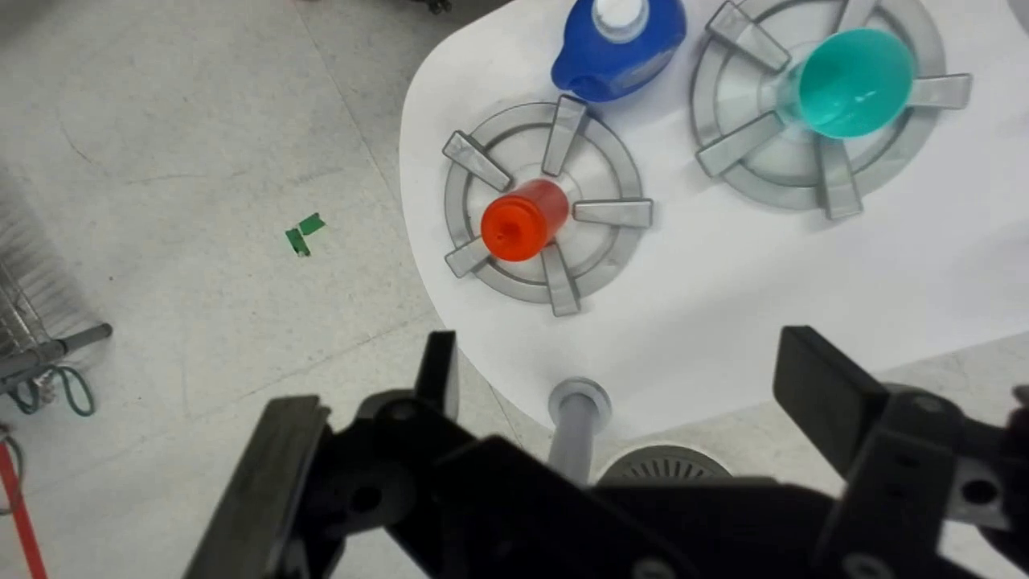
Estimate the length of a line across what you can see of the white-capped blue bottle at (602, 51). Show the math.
Actual size: about 5.7 cm
Opposite edges: (561, 51), (674, 51)
Apparent size = 674 - 561 = 113 px
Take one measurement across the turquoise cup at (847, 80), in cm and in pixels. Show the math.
Actual size: about 4.8 cm
Opposite edges: (816, 47), (887, 123)
Apparent size = sqrt((887 - 816)^2 + (123 - 47)^2) = 104 px
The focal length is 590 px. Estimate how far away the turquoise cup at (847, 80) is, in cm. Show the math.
Distance from the camera = focal length * actual size / apparent size = 590 * 4.8 / 104 = 27.2 cm
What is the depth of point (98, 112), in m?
0.980
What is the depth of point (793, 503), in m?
0.086
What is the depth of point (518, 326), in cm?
41.7
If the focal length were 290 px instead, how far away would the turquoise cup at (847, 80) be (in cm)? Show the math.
Distance from the camera = focal length * actual size / apparent size = 290 * 4.8 / 104 = 13.4 cm
